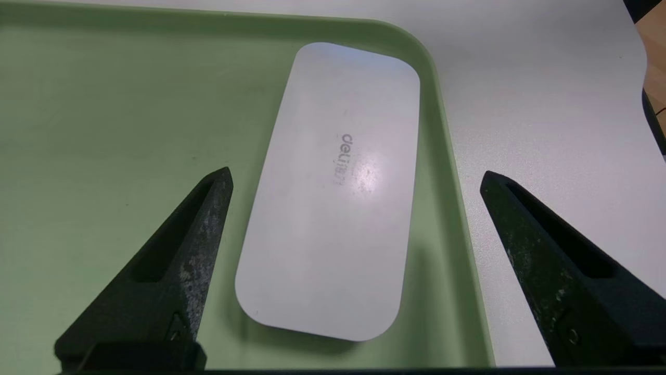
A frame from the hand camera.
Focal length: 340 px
Q1. Does the flat white box fit in 2.8 cm of space side to side? Yes or no?
A1. no

Q2. i need the depth for the flat white box
A2. approx. 12.9 cm

